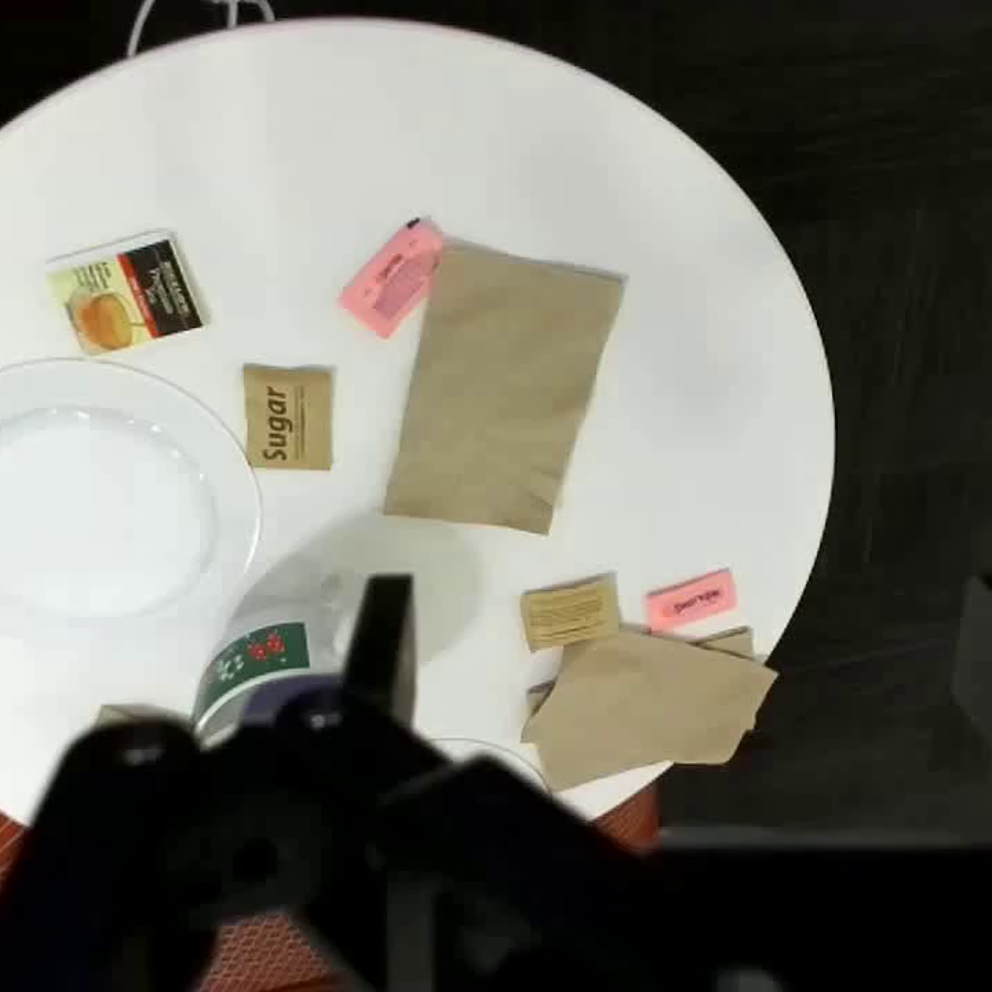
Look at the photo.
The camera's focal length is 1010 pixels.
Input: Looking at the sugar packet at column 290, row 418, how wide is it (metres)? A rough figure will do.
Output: 0.05 metres
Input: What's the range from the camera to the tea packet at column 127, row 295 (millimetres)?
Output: 513 millimetres
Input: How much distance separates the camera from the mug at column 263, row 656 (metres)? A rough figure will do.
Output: 0.56 metres
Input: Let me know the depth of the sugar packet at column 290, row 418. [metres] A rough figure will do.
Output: 0.56 metres
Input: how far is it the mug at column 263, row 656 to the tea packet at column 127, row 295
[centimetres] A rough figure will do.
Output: 21 centimetres
